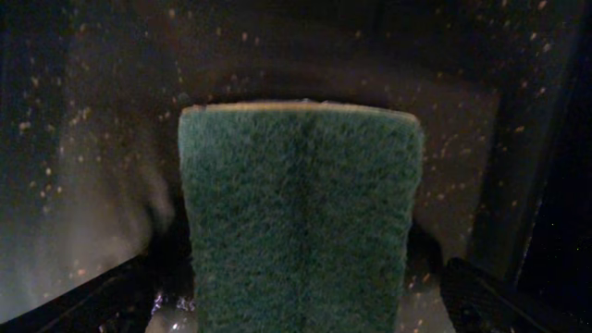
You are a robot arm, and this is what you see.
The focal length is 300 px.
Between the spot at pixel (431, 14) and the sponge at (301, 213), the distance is 7.1 cm.
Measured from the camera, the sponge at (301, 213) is 8.1 cm away.
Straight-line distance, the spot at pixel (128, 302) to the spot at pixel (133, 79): 6.3 cm.
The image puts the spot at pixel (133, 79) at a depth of 8.6 cm.
